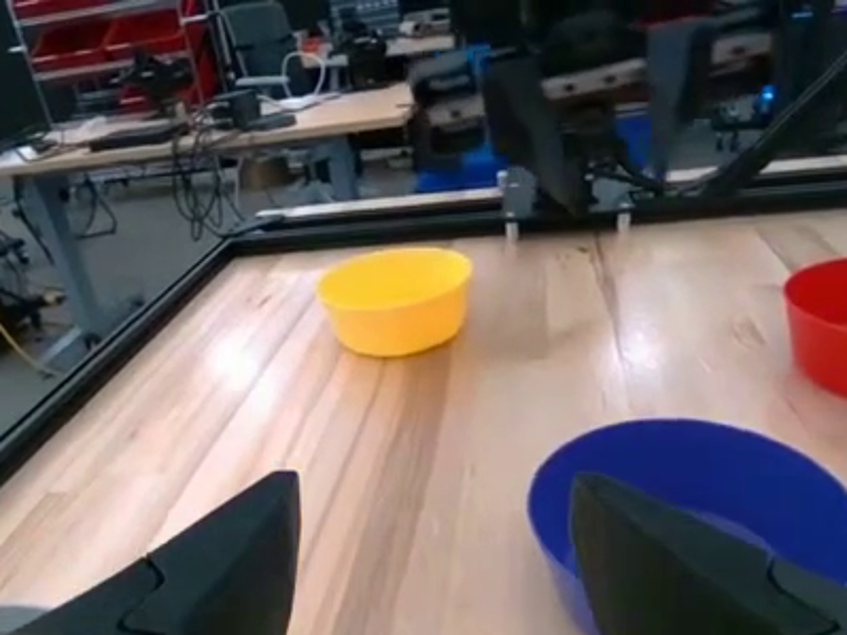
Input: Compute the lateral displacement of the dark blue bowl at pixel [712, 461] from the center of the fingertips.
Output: right by 0.137 meters
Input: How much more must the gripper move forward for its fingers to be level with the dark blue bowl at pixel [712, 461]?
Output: approximately 0.177 meters
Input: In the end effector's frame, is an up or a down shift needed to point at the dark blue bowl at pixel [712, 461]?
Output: down
